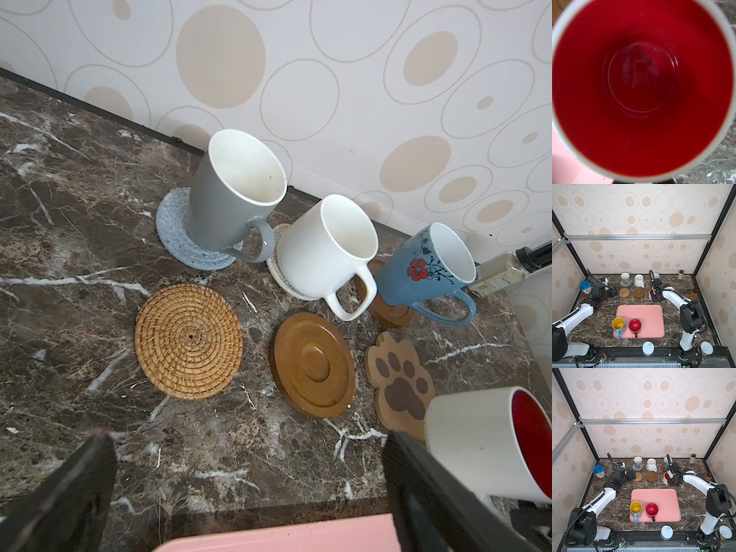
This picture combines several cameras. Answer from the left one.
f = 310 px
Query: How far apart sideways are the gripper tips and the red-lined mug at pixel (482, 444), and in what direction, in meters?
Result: Right by 0.203 m
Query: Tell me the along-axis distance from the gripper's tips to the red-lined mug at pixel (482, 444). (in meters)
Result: 0.114 m
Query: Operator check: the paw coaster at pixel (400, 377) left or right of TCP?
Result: Right
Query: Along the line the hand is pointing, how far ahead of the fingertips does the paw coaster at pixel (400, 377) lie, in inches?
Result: 9.4 in
